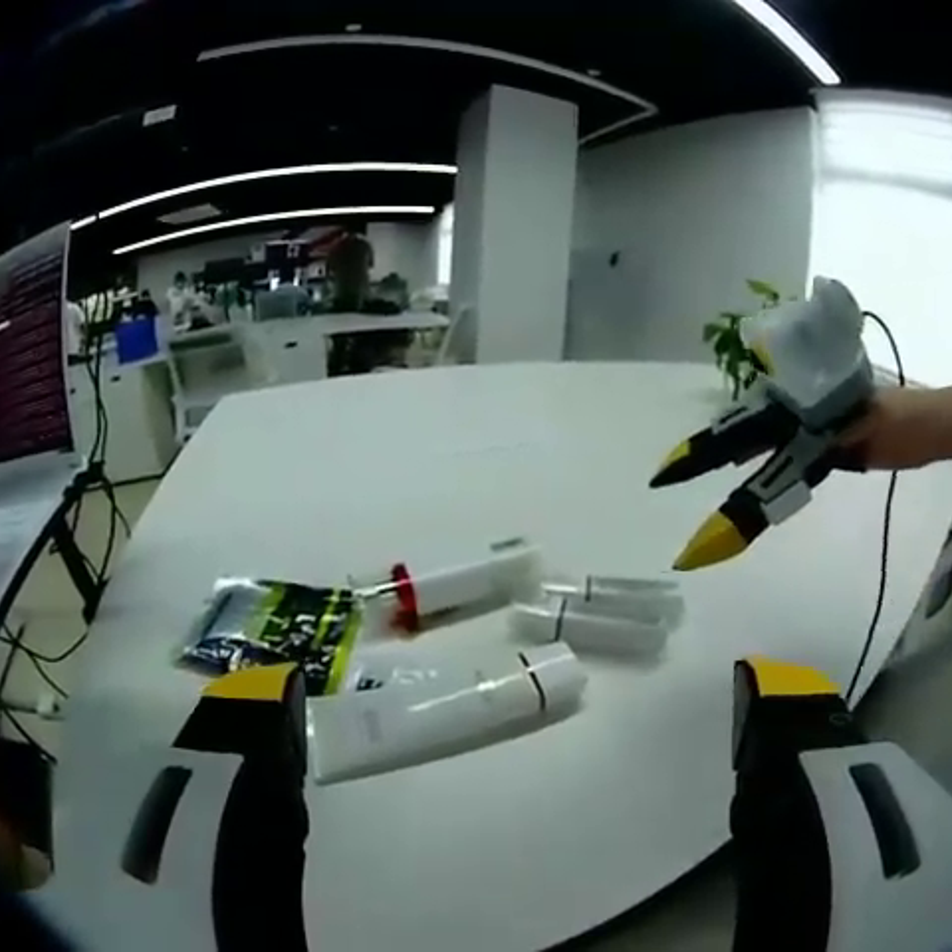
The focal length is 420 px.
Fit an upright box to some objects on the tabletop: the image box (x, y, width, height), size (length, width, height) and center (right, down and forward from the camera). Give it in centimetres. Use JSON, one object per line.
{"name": "white tube", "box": [307, 645, 280, 138], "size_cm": [18.9, 5.5, 3.1], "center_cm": [-2.4, 15.3, 23.7]}
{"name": "white tube", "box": [413, 539, 124, 78], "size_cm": [10.8, 2.3, 3.8], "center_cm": [0.1, 9.3, 34.9]}

